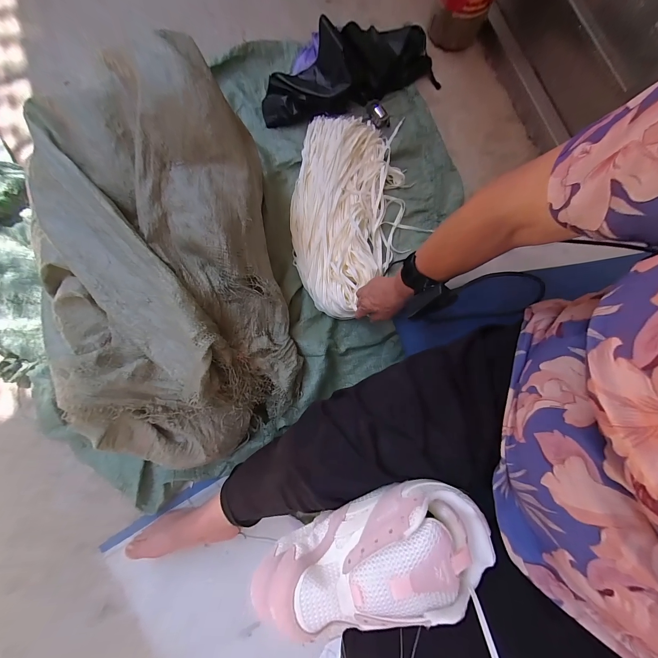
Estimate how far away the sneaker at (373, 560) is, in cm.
29.5
